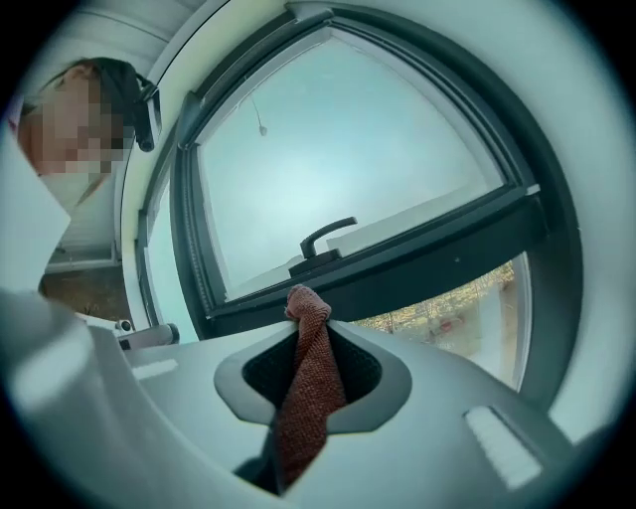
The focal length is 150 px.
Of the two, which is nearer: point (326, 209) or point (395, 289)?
point (395, 289)

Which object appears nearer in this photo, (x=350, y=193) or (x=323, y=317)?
(x=323, y=317)

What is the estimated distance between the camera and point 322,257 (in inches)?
11.21

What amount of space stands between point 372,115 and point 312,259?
13.84 inches

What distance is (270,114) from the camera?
0.384m

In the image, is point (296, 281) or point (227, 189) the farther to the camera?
point (227, 189)

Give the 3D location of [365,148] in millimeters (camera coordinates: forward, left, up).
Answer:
(279, -99, 215)

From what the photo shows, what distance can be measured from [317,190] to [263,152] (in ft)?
0.777

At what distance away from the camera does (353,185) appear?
11.64 inches

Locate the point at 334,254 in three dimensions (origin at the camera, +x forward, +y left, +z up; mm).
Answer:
(276, -29, -8)

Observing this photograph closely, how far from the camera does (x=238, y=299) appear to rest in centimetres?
37.2

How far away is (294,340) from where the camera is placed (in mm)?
84

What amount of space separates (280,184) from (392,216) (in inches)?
11.08

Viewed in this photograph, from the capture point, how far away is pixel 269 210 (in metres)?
0.392

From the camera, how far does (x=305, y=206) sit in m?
0.344

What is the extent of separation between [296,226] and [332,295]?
189 millimetres

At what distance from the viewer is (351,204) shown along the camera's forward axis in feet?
0.984
